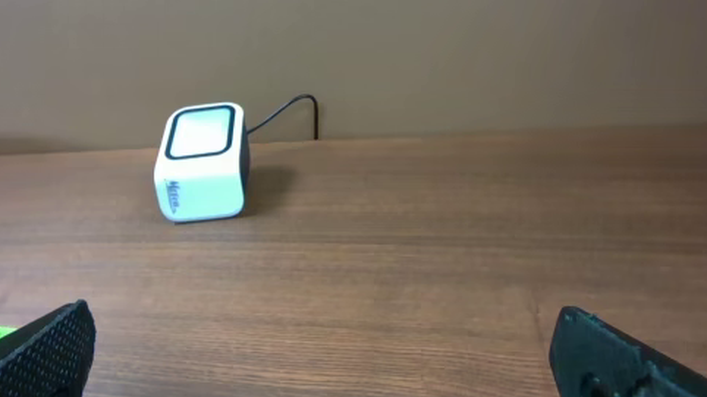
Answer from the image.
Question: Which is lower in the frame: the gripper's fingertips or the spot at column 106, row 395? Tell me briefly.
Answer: The spot at column 106, row 395 is lower in the frame.

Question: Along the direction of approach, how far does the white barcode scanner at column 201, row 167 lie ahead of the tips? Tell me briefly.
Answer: Looks like 35.8 centimetres.

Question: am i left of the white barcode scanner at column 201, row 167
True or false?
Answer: false

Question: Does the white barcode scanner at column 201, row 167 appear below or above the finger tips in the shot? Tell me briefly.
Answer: In the shot, the white barcode scanner at column 201, row 167 is above the finger tips.

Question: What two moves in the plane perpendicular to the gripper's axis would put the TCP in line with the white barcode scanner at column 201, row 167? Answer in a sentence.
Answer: Go 12.4 centimetres left and 14.0 centimetres down.

